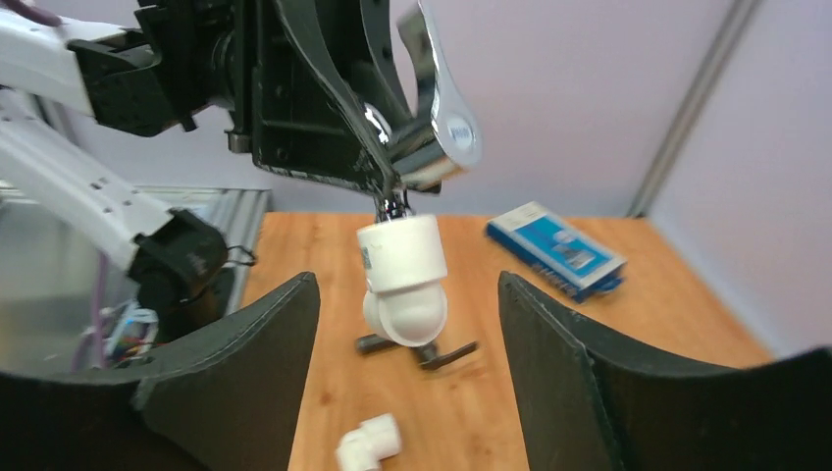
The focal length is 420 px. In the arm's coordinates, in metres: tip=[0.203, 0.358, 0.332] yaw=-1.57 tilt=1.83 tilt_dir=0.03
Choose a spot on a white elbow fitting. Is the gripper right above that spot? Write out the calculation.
White elbow fitting: pixel (405, 267)
Where the gripper would land: below the picture
Gap right in the picture: about 0.004 m
Gap up in the picture: about 0.024 m
Picture right, in the arm's axes = (cos(yaw), sin(yaw)) = (cos(-1.57), sin(-1.57)) = (0.001, -1.000)
Picture up, in the arm's axes = (-sin(yaw), cos(yaw)) = (1.000, 0.001)
Move = gap right * picture right + gap up * picture up = 0.004 * (0.001, -1.000) + 0.024 * (1.000, 0.001) = (0.024, -0.004) m
Goal = tip + move = (0.203, 0.358) + (0.024, -0.004) = (0.227, 0.354) m
Distance to move = sqrt(0.024^2 + (-0.004)^2) = 0.024 m
Lined up (within 0.02 m)? 0.024 >= 0.02, so no
